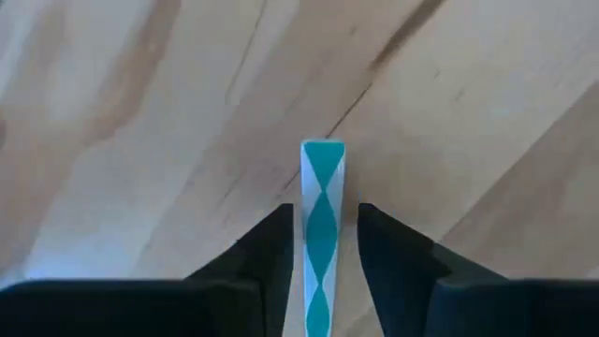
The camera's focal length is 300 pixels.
1. How far away from the fingertips is the teal-patterned handle at [322, 225]?
0.2 in
